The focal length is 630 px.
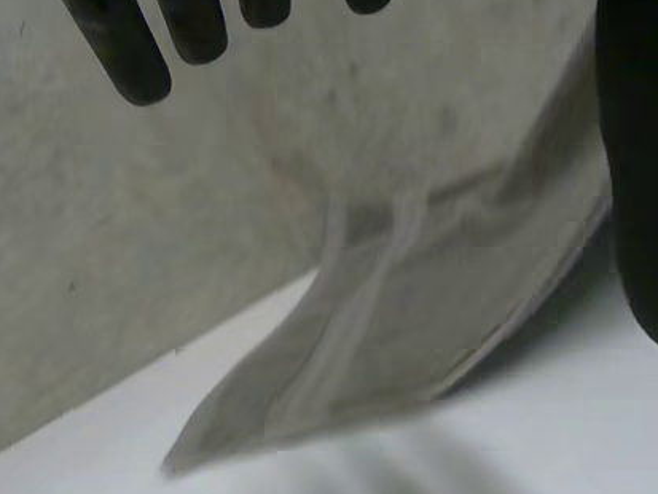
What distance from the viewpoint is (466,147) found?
70.8cm

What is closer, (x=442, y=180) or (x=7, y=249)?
(x=7, y=249)

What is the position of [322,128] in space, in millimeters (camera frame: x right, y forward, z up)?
(-6, 653, 124)

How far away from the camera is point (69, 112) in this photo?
1.901 feet

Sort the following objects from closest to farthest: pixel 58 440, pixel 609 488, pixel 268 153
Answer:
1. pixel 609 488
2. pixel 58 440
3. pixel 268 153

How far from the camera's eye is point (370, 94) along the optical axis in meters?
0.67

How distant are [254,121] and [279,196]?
3.12 inches

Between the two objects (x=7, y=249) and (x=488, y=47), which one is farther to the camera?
(x=488, y=47)

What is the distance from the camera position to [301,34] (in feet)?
2.10

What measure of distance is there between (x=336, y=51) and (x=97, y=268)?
0.32m

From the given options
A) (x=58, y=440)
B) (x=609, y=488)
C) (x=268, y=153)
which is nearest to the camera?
(x=609, y=488)

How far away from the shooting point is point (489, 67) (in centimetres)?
70.9

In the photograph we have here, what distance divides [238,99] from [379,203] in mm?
184

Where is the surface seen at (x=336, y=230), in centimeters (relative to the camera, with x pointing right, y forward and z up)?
(0.9, 66.8, 1.8)

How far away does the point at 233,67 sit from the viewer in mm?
620

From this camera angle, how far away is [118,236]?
602 mm

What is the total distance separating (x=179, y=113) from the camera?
609 millimetres

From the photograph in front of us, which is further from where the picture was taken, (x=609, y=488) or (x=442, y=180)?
(x=442, y=180)

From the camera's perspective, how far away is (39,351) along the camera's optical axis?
58.9 centimetres

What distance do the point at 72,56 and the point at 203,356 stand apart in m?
0.29

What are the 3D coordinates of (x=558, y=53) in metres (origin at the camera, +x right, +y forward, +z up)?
(0.281, 0.737, 0.237)

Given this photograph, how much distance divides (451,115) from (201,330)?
35.8 cm

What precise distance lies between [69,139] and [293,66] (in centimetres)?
22.4
